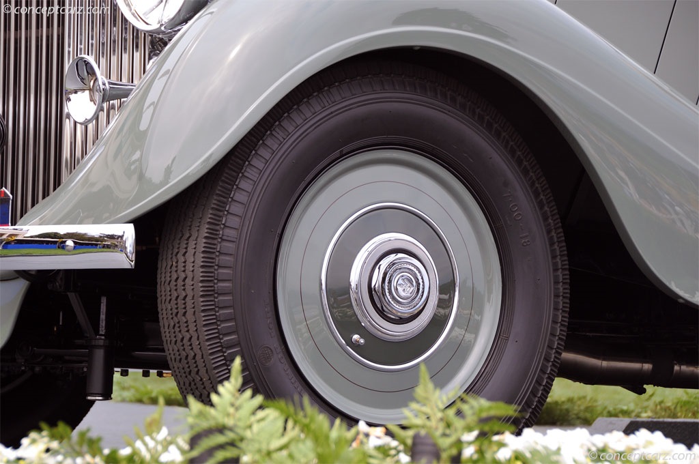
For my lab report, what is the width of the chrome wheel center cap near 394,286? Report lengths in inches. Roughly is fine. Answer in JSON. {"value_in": 8}
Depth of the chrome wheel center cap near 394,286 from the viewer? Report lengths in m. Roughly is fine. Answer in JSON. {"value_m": 1.88}
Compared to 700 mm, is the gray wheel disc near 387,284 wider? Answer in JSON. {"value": false}
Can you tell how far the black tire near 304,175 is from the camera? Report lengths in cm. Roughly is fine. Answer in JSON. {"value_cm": 185}
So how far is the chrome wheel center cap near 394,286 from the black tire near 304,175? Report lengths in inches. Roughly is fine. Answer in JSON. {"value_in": 10}
